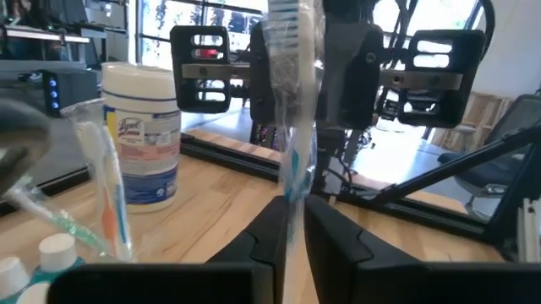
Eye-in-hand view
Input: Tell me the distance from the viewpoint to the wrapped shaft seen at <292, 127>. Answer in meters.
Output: Maybe 0.102 m.
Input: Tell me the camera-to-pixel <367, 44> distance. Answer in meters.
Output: Around 0.143 m.
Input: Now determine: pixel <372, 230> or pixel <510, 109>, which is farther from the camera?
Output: Pixel <510, 109>, by depth.
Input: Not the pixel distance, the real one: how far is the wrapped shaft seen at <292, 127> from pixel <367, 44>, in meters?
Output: Best guess: 0.075 m.
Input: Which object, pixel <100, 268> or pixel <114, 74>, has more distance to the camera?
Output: Looks like pixel <114, 74>.
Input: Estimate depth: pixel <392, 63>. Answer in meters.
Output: 0.161 m or so.
